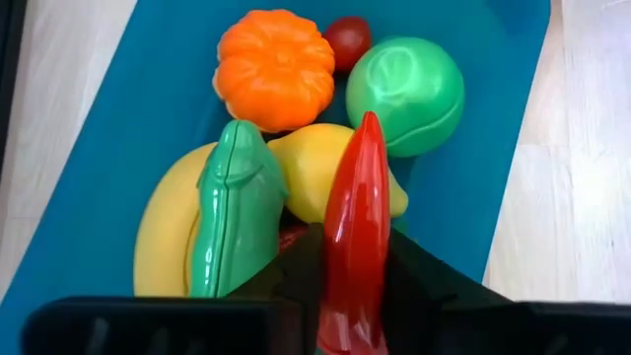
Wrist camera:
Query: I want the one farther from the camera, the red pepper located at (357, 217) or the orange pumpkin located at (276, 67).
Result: The orange pumpkin is more distant.
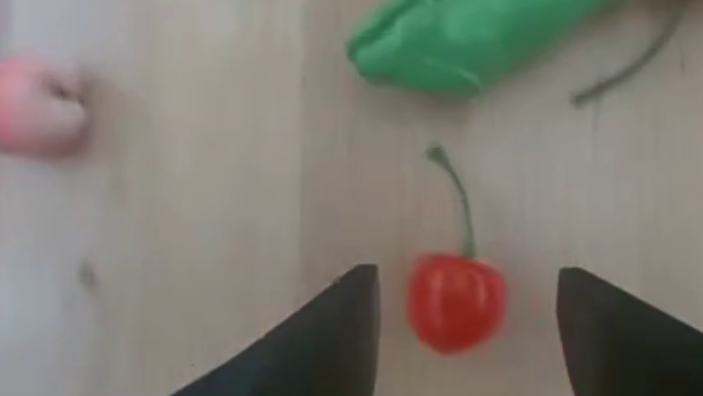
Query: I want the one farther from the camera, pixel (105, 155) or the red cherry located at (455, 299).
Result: Pixel (105, 155) is more distant.
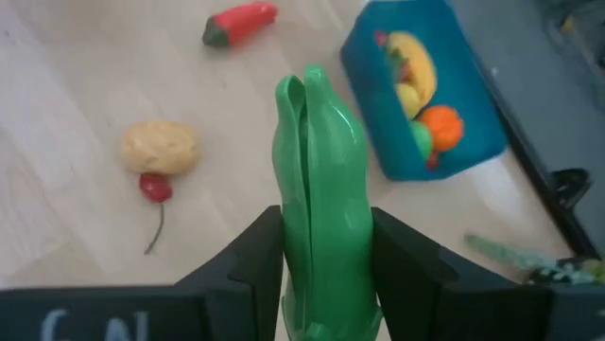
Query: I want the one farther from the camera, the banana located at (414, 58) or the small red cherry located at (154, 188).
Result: The banana is more distant.
